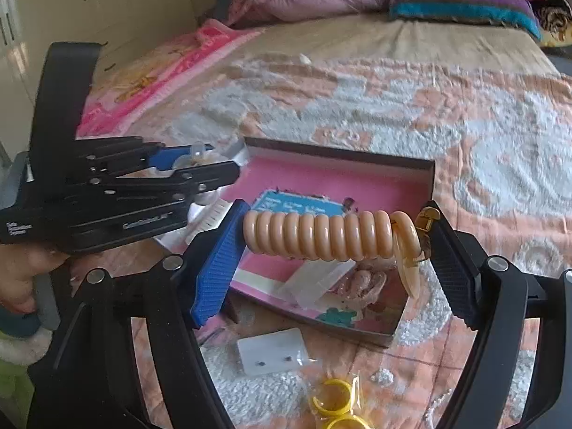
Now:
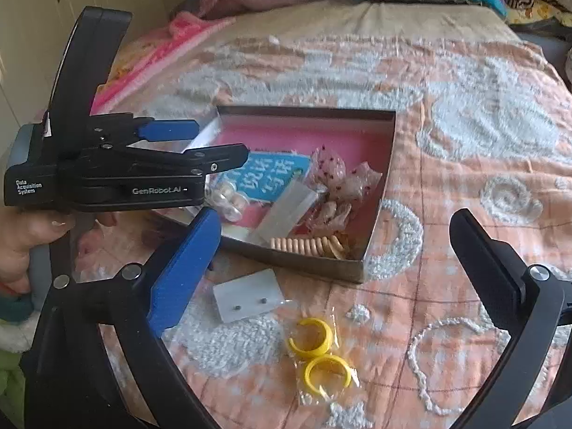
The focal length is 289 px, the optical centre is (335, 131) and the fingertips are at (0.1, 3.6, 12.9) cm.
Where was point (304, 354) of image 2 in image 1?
[326, 413]
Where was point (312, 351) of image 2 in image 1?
[334, 411]
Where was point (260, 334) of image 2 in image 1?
[283, 388]
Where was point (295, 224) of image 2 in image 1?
[328, 288]
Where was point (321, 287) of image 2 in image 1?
[347, 350]
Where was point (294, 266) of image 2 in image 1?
[321, 325]
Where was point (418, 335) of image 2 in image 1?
[437, 399]
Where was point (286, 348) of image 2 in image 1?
[308, 404]
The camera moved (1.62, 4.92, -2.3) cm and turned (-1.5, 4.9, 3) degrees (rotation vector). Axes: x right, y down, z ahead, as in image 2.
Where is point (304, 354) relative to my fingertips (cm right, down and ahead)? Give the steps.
Same point in image 1: (326, 413)
Lens distortion: too large to triangulate
Depth by eye ≈ 17.6 cm
Right of the camera ≈ -2.4 cm
Down from the camera ≈ 17.6 cm
Offset = (right, down, depth) - fingertips = (-2.4, 17.6, 17.6) - (0.1, 3.6, 12.9) = (-2.5, 14.0, 4.7) cm
Would the fingertips close on that exact spot? no
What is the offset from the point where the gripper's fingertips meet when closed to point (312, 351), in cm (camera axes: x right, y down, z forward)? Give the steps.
Same point in image 1: (334, 411)
Lens distortion: too large to triangulate
Depth by eye ≈ 17.6 cm
Right of the camera ≈ -1.8 cm
Down from the camera ≈ 17.1 cm
Offset = (right, down, depth) - fingertips = (-1.8, 17.1, 17.6) - (0.1, 3.6, 12.9) = (-1.9, 13.5, 4.7) cm
Would the fingertips close on that exact spot? no
